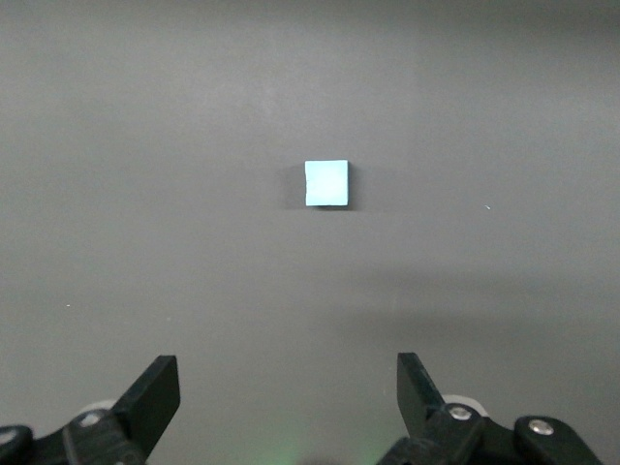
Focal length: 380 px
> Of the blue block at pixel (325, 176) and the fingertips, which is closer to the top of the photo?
the blue block at pixel (325, 176)
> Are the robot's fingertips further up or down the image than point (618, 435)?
up
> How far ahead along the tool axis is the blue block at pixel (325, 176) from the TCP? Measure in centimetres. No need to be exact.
37
